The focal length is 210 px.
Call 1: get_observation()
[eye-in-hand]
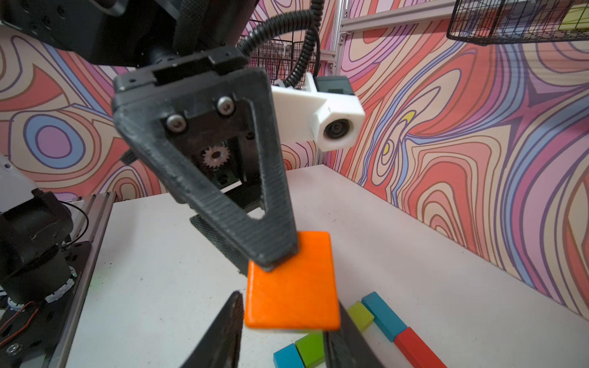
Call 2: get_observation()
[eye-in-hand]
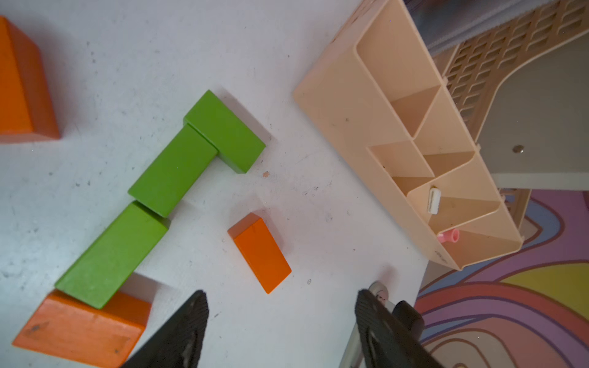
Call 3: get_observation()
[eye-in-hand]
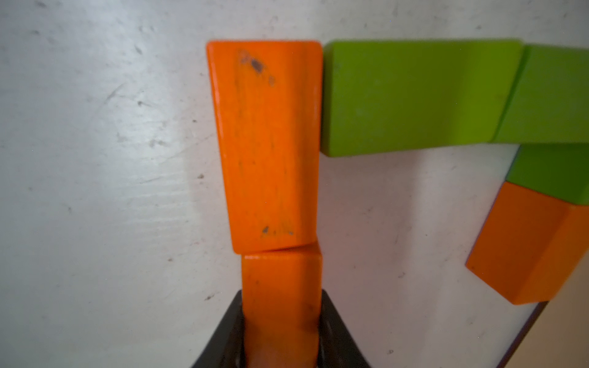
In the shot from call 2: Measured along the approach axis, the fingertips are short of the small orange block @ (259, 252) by 7.4 centimeters.
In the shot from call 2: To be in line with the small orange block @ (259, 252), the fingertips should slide 2.3 centimeters to the left.
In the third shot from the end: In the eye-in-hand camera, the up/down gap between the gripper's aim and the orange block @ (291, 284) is 2.3 centimeters up.
